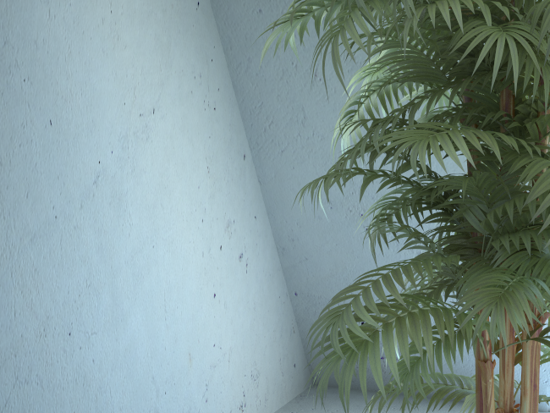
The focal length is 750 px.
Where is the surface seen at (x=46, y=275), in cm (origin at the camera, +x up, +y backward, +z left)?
(-16, -180, 54)

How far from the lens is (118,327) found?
81.9 inches

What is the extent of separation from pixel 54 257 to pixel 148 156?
483 mm

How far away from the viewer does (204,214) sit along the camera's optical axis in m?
2.52

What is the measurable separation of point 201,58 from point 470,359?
1.71 m

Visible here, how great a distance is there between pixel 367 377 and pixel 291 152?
4.08ft

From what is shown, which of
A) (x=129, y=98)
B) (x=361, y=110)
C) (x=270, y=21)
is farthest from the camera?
(x=270, y=21)

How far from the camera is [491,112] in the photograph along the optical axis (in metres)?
1.39

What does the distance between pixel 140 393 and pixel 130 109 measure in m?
0.81

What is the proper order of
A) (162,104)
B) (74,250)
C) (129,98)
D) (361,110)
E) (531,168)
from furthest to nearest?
(162,104)
(129,98)
(74,250)
(361,110)
(531,168)

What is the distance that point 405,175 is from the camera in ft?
8.83

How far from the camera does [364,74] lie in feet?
5.86

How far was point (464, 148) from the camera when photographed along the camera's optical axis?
3.62 feet

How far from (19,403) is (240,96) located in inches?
53.6

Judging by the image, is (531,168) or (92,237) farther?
(92,237)

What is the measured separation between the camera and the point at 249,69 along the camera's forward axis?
2.63 m

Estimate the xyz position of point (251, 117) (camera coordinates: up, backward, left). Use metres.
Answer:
(0.33, -2.75, 0.08)

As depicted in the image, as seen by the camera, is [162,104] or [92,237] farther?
[162,104]

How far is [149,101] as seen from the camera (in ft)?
7.16

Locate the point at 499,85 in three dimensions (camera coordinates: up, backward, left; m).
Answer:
(0.23, -1.41, -0.43)

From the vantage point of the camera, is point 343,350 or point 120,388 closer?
point 343,350

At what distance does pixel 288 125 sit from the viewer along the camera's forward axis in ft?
8.93

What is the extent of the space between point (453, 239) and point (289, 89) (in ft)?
4.12
